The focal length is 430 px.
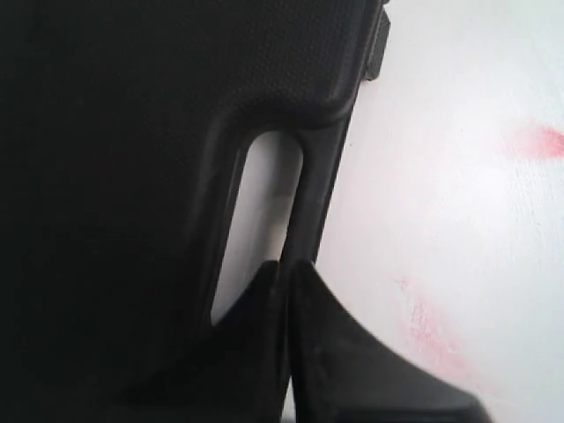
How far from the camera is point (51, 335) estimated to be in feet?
0.517

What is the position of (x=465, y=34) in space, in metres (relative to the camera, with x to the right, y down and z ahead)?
(0.084, -0.072, 0.199)

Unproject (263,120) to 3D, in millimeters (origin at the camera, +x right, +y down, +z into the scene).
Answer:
(-6, -27, 158)

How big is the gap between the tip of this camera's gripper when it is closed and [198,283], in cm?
5.0

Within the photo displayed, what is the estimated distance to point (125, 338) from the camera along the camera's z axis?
0.156m

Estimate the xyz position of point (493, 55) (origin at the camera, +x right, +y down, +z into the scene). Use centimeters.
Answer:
(9.7, -6.3, 20.0)

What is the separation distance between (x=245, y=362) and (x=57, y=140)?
0.122 meters

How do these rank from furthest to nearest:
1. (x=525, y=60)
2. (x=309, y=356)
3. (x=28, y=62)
1. (x=525, y=60)
2. (x=28, y=62)
3. (x=309, y=356)

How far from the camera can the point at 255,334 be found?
0.077 meters

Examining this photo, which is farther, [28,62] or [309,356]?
[28,62]

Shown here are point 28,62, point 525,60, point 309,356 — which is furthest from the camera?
point 525,60

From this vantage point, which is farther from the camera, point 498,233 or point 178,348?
point 498,233

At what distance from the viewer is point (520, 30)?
7.81 inches

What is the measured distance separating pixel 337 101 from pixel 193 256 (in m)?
0.075

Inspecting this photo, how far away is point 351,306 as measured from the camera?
0.207 metres

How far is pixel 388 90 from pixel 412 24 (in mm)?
31

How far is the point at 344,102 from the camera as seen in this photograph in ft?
0.501

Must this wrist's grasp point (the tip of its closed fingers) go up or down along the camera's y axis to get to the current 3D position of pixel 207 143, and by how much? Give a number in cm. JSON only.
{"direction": "up", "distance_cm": 5.2}

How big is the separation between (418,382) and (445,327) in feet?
0.528

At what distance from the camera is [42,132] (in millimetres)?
154

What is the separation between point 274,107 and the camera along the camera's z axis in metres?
0.152

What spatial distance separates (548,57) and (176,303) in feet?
0.632

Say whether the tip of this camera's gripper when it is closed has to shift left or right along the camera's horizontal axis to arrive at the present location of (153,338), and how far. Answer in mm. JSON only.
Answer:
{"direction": "left", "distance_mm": 47}

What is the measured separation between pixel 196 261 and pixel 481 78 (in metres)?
0.151

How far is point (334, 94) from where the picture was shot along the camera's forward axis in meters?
0.149

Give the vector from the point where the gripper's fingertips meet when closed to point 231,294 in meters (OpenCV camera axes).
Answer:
(-0.025, 0.014, 0.088)

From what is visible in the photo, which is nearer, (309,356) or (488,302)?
(309,356)
